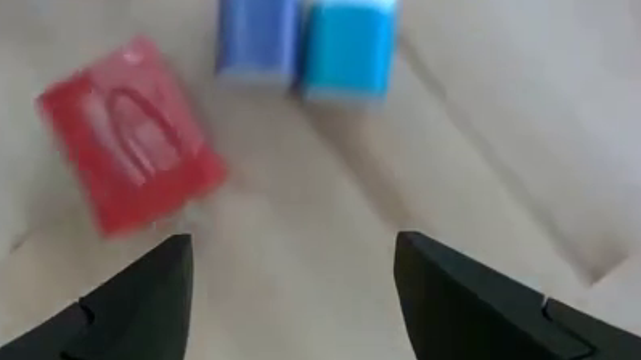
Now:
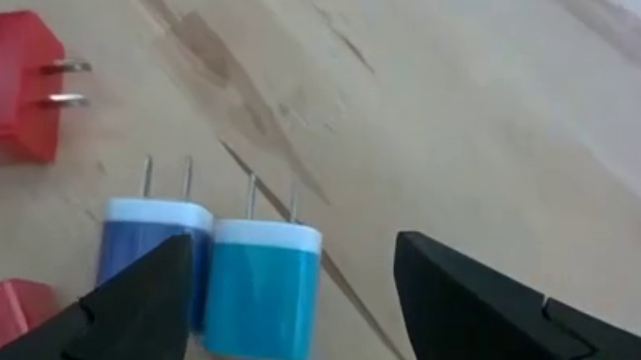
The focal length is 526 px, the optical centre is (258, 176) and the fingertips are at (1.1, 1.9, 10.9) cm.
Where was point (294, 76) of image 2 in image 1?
out of view
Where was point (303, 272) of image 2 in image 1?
[382, 32]
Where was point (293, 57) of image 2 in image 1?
out of view
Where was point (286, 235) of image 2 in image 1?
out of view
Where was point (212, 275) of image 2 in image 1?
[311, 33]
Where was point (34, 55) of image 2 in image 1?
out of view
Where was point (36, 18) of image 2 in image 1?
out of view
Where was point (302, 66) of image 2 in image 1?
out of view
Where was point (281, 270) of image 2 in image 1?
[367, 29]
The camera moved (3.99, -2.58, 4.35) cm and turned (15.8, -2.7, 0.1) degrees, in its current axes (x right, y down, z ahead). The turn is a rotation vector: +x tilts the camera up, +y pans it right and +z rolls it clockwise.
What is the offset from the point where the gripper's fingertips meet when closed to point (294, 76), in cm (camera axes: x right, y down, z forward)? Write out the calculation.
Match in image 1: out of view, so can't triangulate
Depth by eye ≈ 18.1 cm
Right of the camera = (x − centre x) × depth ÷ focal length = (294 − 258) × 18.1 ÷ 526 = 1.2 cm
Down from the camera = (y − centre y) × depth ÷ focal length = (76 − 176) × 18.1 ÷ 526 = -3.4 cm
From the fingertips = (right, down, depth) − fingertips = (1.2, -3.4, 18.1) − (1.1, 1.9, 10.9) = (0.1, -5.3, 7.2) cm
Between the fingers? no
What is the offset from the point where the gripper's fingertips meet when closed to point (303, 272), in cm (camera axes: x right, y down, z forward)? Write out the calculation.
Match in image 1: (382, 32)
Lens distortion: small
Corrected for the turn = (382, 32) rotated by (-15.8, 2.7, -0.1) degrees = (404, 179)
Shift in x = 404 − 303 = 101 px
Pixels from centre = 404 − 258 = 146 px
Depth = (focal length × move right − pixels from centre × move ahead) ÷ shift = (526 × 3.99 − 146 × 4.35) ÷ 101 = (2098.74 − 635.1) ÷ 101 = 1463.64 ÷ 101 = 14.5 cm
Right of the camera = (x − centre x) × depth ÷ focal length = (303 − 258) × 14.5 ÷ 526 = 1.2 cm
Down from the camera = (y − centre y) × depth ÷ focal length = (272 − 176) × 14.5 ÷ 526 = 2.6 cm
From the fingertips = (right, down, depth) − fingertips = (1.2, 2.6, 14.5) − (1.1, 1.9, 10.9) = (0.1, 0.7, 3.6) cm
Between the fingers? no
